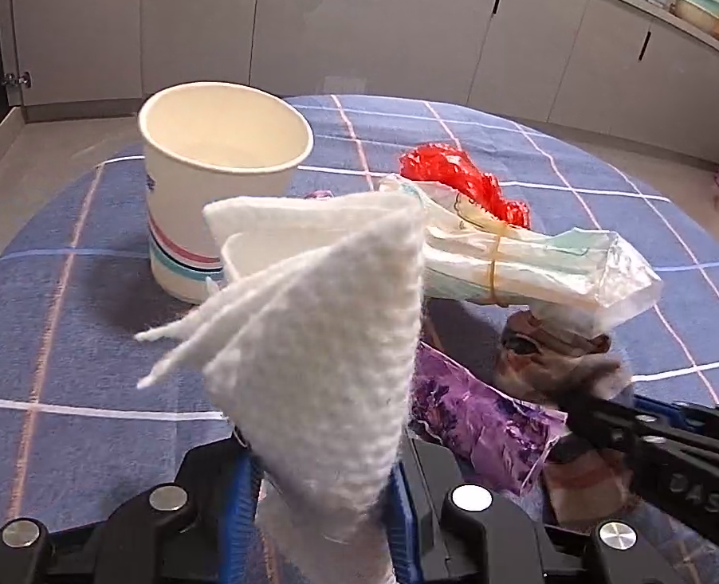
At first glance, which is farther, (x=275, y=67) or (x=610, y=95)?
(x=610, y=95)

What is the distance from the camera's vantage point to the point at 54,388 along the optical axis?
0.17m

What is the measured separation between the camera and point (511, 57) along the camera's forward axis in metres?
1.75

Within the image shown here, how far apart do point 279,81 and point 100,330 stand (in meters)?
1.64

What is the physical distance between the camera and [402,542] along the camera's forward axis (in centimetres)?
7.6

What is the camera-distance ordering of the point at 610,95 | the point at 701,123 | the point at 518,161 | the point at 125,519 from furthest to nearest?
1. the point at 701,123
2. the point at 610,95
3. the point at 518,161
4. the point at 125,519

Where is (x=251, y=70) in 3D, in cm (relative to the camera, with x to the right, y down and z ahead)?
(-36.8, -78.0, 157.6)

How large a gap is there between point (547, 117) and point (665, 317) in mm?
1990

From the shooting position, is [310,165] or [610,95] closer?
[310,165]

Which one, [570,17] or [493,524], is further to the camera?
[570,17]

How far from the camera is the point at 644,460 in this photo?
13.0cm

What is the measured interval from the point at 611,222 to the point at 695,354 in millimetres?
135

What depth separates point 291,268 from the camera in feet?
0.26

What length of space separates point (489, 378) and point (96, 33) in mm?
1675

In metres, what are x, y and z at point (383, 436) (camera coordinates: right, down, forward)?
(0.004, 0.026, 0.085)

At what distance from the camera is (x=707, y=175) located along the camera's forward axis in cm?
243.9

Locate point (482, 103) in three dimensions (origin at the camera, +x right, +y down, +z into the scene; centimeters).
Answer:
(52.1, -77.2, 189.2)

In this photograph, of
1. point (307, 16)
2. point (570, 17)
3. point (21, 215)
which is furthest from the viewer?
point (570, 17)

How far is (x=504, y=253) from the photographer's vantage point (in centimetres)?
21.7

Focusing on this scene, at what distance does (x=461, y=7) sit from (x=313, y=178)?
5.310 ft

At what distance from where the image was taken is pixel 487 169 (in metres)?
0.38

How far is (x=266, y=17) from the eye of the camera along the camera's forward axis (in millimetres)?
1445

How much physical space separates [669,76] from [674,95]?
0.437 ft
